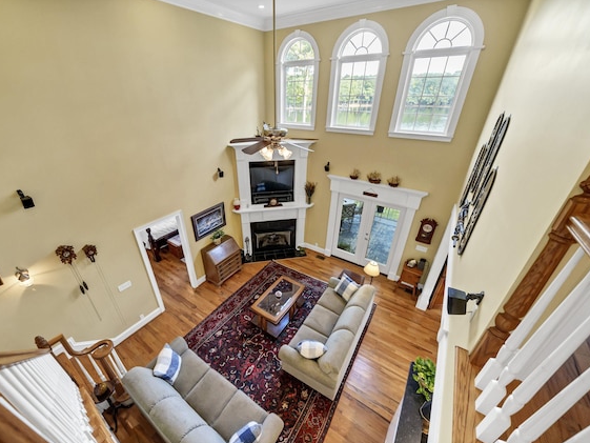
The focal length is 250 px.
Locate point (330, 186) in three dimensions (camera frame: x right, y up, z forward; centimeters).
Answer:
(82, 84, 597)

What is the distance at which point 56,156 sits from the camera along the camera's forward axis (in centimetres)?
285

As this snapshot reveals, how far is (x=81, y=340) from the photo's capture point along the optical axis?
3589mm

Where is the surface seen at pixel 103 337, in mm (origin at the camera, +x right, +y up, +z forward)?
(-3197, -1920, 3900)

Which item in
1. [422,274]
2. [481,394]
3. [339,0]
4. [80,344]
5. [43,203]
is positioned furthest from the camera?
[422,274]

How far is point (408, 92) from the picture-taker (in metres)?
4.60

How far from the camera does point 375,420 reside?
347 cm

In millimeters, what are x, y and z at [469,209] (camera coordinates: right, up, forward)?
(2218, 150, 3305)

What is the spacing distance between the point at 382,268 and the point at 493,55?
439 centimetres

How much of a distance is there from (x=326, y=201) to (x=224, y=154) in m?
2.69

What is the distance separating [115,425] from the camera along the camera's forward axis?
3133 millimetres

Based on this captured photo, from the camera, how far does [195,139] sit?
15.0 ft

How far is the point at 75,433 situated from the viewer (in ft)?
3.91

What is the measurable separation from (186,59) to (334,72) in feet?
9.22

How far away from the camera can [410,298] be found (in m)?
5.52

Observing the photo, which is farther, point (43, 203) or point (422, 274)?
point (422, 274)

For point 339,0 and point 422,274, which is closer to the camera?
point 339,0

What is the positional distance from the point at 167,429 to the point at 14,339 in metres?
2.31

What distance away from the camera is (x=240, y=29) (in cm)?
484

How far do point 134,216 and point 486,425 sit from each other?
457cm

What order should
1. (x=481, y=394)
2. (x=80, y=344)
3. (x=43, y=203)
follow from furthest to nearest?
1. (x=80, y=344)
2. (x=43, y=203)
3. (x=481, y=394)

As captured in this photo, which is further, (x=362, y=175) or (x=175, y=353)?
(x=362, y=175)

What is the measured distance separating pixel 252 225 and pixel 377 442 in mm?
4635
